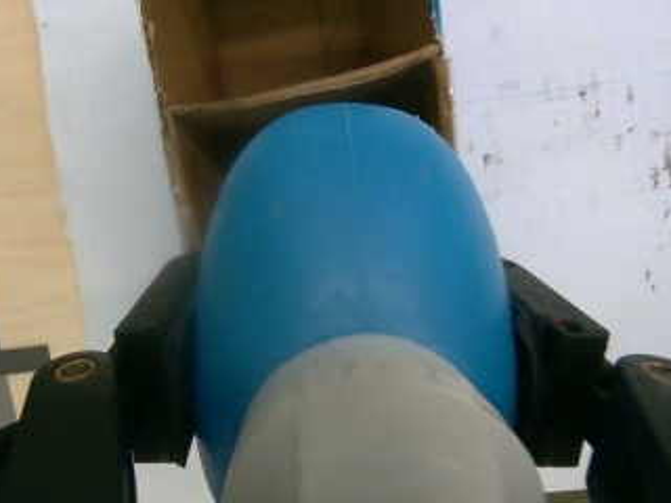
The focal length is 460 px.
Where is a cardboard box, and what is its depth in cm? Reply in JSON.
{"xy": [254, 57], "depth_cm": 31.2}
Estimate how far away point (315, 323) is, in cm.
7.0
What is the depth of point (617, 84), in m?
0.305
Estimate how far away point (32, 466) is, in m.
0.052
